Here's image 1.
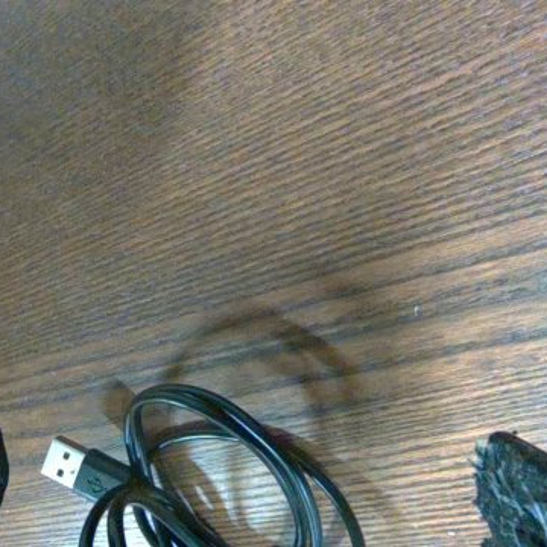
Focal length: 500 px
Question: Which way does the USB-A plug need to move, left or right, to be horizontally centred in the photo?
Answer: Right

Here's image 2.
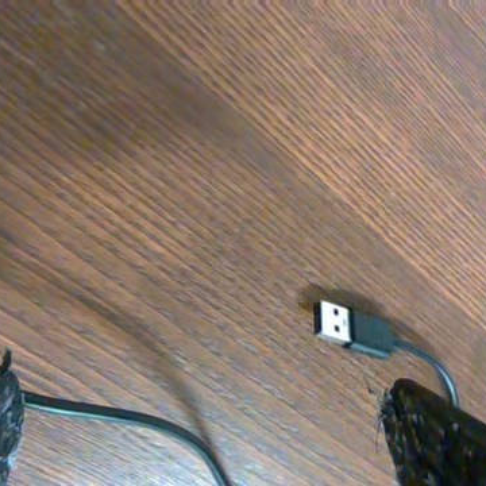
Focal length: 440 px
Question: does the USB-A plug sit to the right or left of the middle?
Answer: Right

